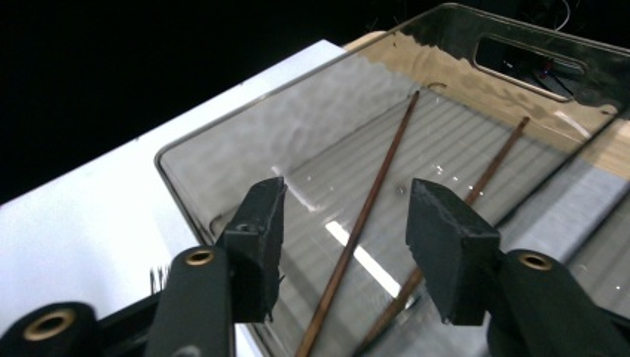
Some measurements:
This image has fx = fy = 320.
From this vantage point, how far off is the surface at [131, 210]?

Roughly 26 cm.

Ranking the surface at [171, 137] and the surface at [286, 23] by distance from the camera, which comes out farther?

The surface at [286, 23].

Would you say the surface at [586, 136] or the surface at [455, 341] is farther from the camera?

The surface at [586, 136].

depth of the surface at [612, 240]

Roughly 19 cm.

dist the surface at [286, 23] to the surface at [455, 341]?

Roughly 82 cm.

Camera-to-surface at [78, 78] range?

Roughly 56 cm.

